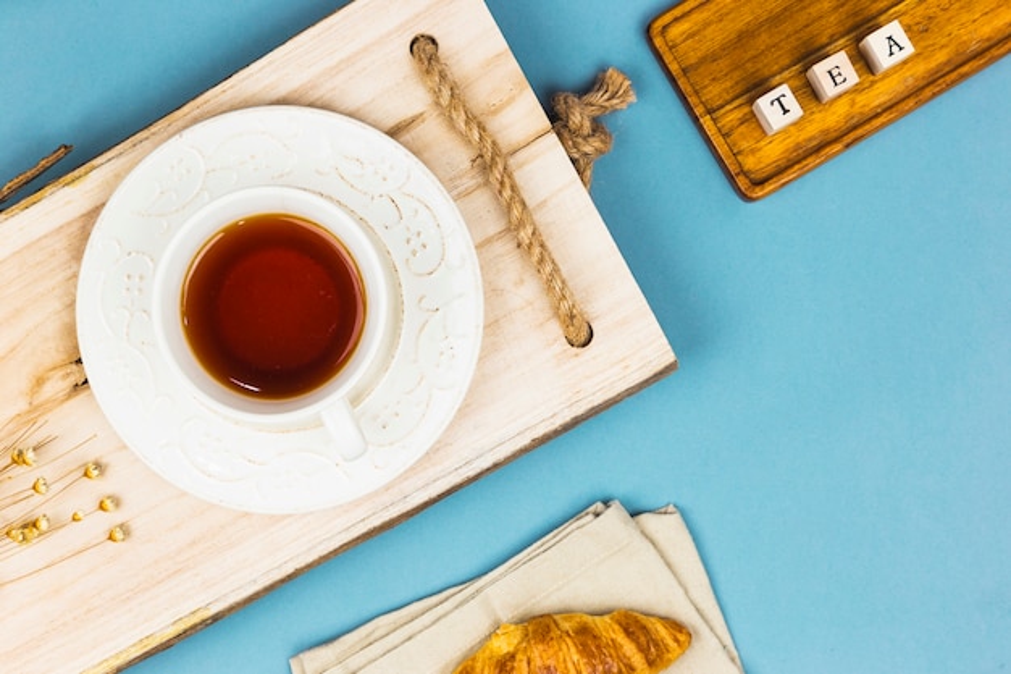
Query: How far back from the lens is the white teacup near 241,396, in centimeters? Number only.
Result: 47.3
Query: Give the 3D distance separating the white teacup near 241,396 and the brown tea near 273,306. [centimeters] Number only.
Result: 4.3
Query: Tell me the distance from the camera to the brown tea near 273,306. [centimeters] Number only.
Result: 49.8
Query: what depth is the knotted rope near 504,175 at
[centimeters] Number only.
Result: 51.4
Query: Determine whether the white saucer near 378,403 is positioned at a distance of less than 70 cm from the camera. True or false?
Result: True.
